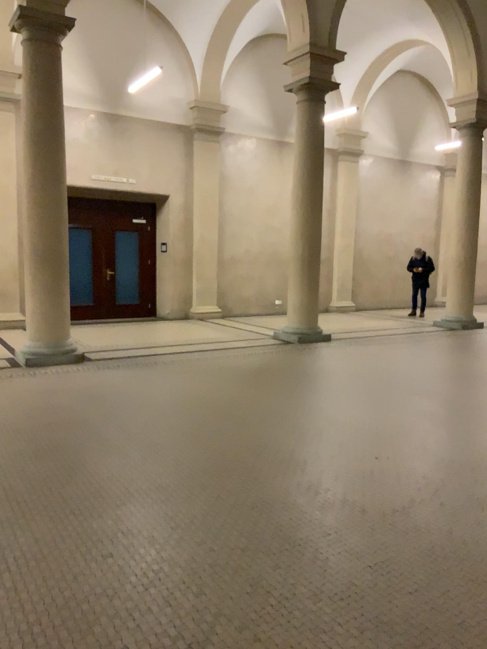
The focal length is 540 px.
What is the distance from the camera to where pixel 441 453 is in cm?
384

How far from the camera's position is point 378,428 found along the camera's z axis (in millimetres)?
4328

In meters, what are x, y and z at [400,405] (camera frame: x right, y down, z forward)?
(1.43, 0.80, 4.89)

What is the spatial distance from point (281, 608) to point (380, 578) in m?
0.50

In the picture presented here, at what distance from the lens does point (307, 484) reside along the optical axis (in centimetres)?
331

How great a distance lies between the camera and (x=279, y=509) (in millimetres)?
2967

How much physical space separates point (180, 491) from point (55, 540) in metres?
0.77

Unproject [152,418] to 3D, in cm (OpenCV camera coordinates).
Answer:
(-75, 84, 452)

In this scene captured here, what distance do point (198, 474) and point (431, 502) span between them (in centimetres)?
141

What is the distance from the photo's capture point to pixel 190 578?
2.33 meters

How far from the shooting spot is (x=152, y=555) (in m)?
2.50

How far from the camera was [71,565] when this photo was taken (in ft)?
7.88

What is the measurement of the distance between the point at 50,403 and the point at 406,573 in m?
3.54

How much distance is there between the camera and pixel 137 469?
3.48m

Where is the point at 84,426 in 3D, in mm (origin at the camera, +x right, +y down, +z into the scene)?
(-1263, 864, 4301)

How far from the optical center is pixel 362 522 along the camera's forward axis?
9.36ft
